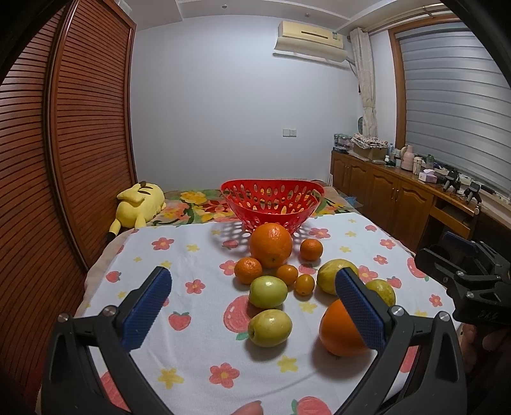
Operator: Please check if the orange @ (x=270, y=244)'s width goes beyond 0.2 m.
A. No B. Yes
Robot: A. No
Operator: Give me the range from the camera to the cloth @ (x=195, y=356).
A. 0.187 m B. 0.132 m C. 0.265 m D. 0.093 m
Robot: A. 0.187 m
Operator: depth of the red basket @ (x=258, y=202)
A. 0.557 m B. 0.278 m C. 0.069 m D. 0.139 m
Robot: A. 0.557 m
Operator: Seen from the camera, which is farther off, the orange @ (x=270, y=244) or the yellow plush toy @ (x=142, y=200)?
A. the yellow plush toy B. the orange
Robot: A. the yellow plush toy
